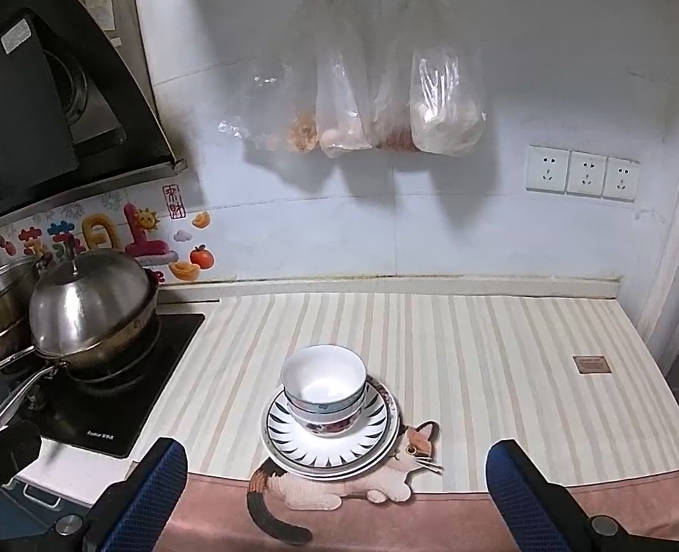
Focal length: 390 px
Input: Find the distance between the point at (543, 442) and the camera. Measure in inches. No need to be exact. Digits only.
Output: 19
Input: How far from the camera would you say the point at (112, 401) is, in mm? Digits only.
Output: 640
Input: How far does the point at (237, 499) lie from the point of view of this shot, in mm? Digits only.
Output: 461
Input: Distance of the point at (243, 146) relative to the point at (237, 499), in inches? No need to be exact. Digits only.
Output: 24
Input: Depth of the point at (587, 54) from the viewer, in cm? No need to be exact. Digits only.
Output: 52
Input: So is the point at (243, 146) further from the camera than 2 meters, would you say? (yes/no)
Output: no
